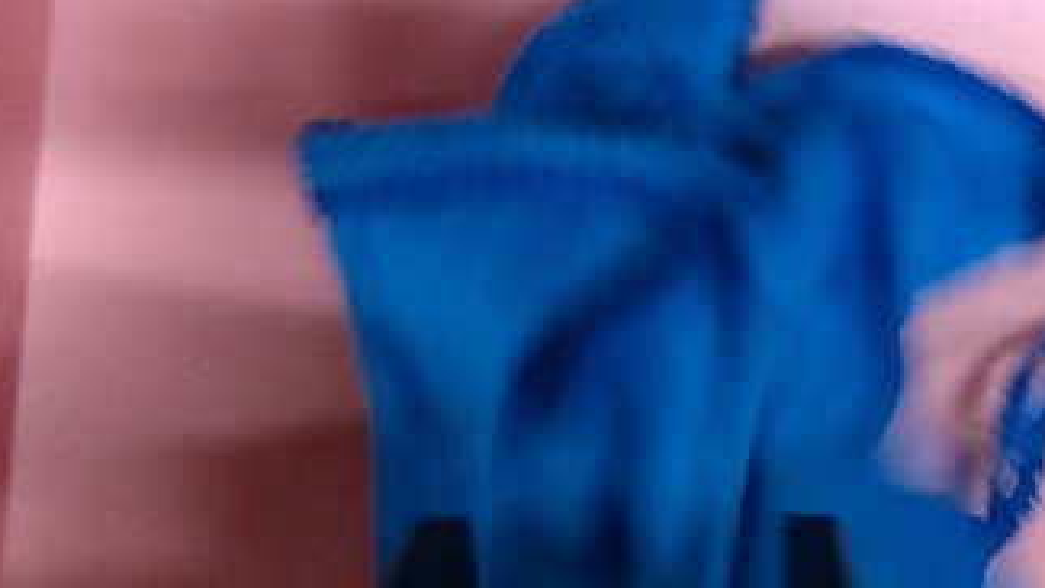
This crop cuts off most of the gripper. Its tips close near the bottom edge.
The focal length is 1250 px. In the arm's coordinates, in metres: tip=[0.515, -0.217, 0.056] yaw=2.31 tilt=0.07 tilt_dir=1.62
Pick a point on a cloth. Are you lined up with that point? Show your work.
Cloth: pixel (699, 322)
Where the gripper would land: (623, 582)
Gap right in the image ≈ 0.011 m
Gap up in the image ≈ 0.032 m
Image right, in the arm's axes = (cos(yaw), sin(yaw)) = (cos(2.31), sin(2.31)) = (-0.674, 0.739)
Image up, in the arm's axes = (-sin(yaw), cos(yaw)) = (-0.739, -0.674)
Move = gap right × image right + gap up × image up = 0.011 × (-0.674, 0.739) + 0.032 × (-0.739, -0.674) = (-0.031, -0.013) m
New position = tip + move = (0.515, -0.217) + (-0.031, -0.013) = (0.484, -0.230) m
Length of the move = √((-0.031)² + (-0.013)²) = 0.034 m
Lined up (within 0.02 m)? 0.034 ≥ 0.02, so no
